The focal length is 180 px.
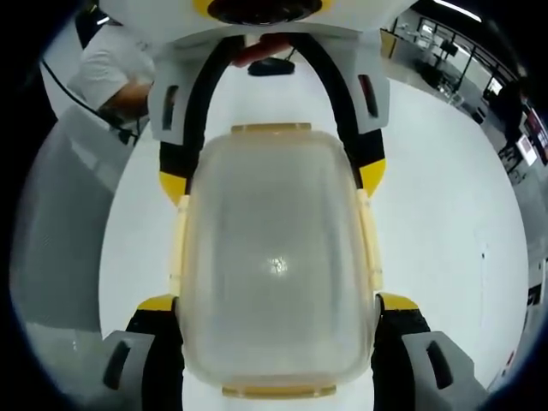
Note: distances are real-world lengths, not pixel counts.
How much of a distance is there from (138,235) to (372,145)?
0.24 meters

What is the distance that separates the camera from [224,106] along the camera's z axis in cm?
25.5

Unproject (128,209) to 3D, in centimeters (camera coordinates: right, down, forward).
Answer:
(-20.0, -0.3, 18.4)

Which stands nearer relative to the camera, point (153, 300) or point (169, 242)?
point (153, 300)

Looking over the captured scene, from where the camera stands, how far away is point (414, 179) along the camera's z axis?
198 millimetres

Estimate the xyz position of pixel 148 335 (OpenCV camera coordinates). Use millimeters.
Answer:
(-71, 69, 63)

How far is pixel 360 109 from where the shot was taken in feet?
0.25

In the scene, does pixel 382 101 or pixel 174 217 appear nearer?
pixel 382 101

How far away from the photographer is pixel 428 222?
17.3 centimetres

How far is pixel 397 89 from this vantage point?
31.6cm

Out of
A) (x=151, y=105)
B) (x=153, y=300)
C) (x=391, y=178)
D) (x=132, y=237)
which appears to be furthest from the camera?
(x=391, y=178)

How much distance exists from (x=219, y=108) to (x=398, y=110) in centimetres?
34.4

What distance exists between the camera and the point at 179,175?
0.11m

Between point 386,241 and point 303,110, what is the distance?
21.8 cm

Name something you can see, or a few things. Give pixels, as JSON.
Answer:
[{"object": "white shirt", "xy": [110, 68]}, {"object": "clear plastic food container", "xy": [276, 257]}]

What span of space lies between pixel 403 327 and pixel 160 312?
0.504 ft

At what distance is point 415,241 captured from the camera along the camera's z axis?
0.16m

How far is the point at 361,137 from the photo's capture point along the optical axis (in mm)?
87
